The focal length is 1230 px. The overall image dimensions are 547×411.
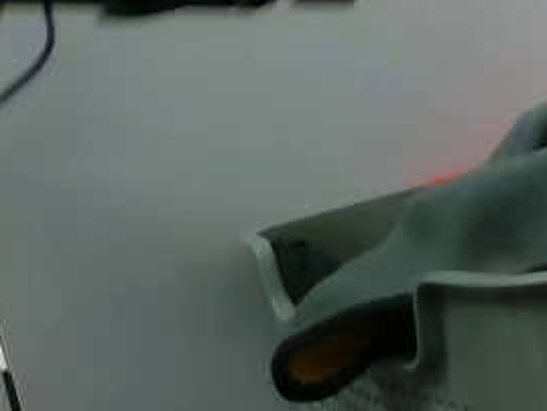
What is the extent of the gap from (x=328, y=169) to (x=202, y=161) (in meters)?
0.082

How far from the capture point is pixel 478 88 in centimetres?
79.9

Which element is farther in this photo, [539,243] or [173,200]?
[173,200]

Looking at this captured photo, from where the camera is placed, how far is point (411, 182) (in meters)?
0.786

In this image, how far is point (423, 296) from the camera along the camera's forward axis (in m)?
0.447

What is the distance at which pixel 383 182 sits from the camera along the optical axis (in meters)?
0.779

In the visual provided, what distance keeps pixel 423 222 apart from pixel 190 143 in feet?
0.755

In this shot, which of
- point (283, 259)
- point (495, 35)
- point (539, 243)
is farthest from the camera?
point (495, 35)

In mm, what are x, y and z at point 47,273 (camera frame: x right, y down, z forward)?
(-131, 40, 708)

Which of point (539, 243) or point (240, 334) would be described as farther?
point (240, 334)

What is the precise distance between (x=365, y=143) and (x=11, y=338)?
249mm

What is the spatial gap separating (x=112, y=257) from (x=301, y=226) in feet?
0.371

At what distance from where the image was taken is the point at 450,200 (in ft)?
1.763

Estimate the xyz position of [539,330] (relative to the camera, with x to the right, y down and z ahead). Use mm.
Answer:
(85, 40, 398)

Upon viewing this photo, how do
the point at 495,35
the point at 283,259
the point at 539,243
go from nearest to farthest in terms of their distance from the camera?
1. the point at 539,243
2. the point at 283,259
3. the point at 495,35

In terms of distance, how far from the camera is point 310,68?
760mm

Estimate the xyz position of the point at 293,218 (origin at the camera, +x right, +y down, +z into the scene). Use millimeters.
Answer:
(13, 8, 761)

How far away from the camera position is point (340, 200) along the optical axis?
2.526 ft

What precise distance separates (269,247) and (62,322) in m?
0.135

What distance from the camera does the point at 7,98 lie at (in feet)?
2.253

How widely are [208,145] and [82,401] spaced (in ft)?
0.555

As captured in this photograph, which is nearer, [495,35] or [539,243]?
[539,243]

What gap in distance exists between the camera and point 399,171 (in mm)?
783
